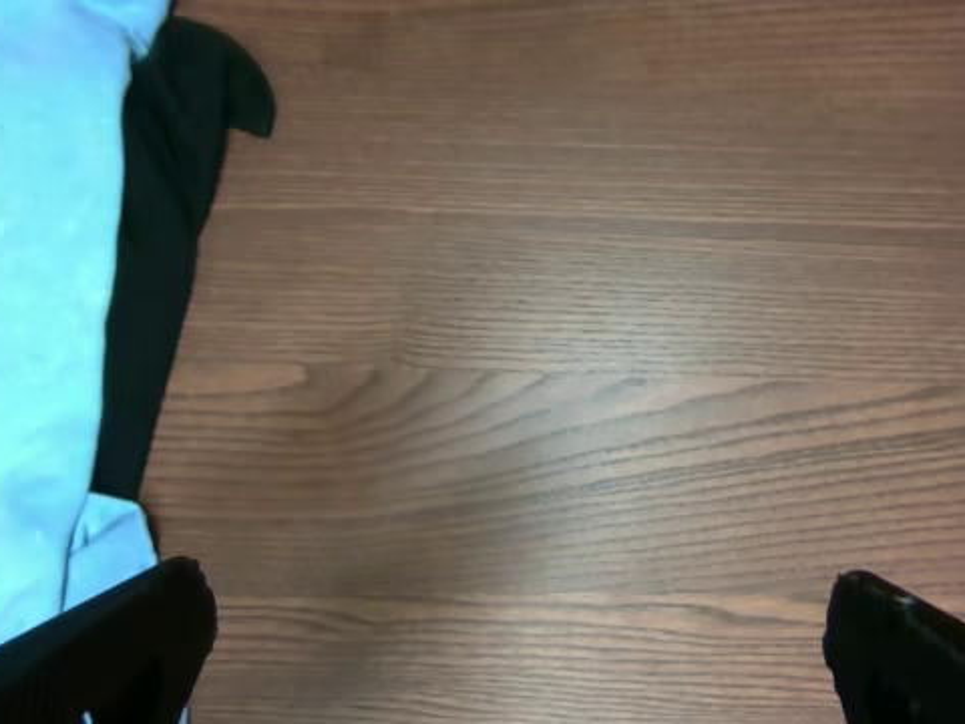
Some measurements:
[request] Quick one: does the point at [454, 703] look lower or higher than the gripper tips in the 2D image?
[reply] lower
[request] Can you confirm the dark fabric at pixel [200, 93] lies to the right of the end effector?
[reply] no
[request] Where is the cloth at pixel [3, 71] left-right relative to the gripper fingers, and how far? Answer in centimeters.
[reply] left 26.6 cm
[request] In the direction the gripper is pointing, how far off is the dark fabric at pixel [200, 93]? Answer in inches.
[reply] ~11.9 in
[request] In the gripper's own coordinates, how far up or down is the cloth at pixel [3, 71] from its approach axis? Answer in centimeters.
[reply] up 6.1 cm
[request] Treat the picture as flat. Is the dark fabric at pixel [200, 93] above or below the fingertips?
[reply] above
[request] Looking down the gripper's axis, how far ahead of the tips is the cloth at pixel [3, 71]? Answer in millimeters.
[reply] ~292 mm
